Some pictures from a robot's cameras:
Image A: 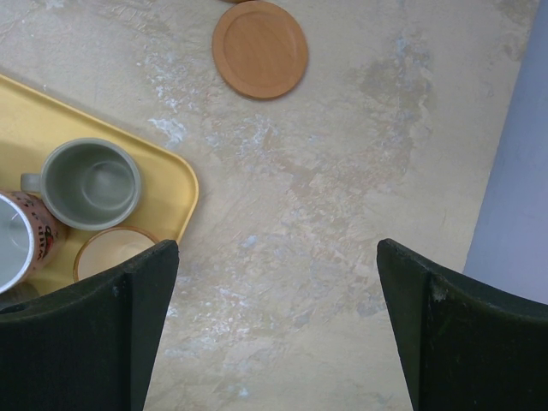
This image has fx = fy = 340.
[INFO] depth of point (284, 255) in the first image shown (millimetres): 332
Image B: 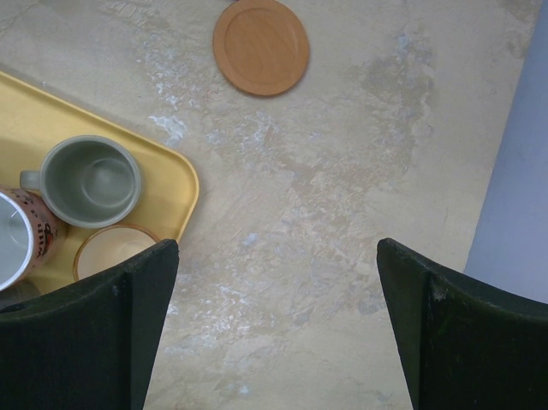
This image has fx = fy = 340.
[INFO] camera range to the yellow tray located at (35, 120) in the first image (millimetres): 274
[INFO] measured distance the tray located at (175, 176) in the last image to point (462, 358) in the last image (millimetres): 266
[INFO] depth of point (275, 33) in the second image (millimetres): 312
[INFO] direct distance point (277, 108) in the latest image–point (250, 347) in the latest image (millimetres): 235
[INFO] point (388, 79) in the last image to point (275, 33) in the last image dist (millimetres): 125
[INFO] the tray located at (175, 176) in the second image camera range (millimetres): 300
